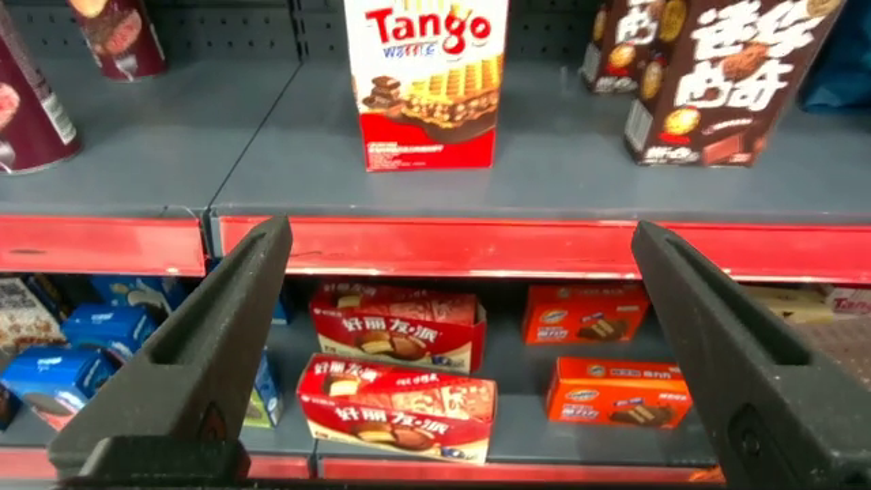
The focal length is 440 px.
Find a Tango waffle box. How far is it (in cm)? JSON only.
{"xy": [388, 407], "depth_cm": 49.5}
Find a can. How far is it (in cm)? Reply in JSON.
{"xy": [116, 25], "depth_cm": 41.8}
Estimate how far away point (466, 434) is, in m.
0.502
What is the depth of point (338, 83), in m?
0.447
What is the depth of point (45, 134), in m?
0.326
